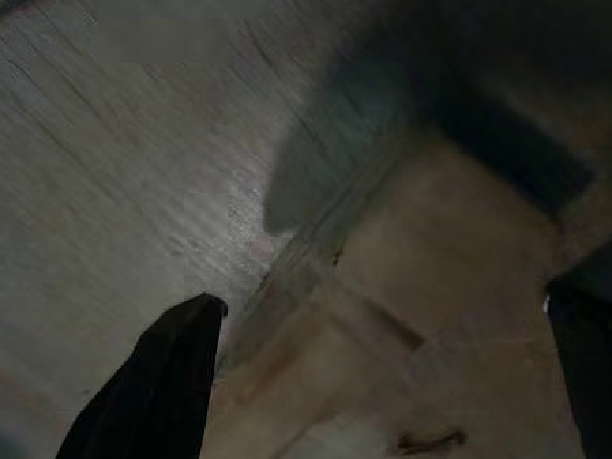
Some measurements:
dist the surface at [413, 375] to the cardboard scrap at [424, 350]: 0.4 inches
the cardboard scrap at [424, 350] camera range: 4.7 inches
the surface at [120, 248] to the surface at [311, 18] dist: 2.7 inches
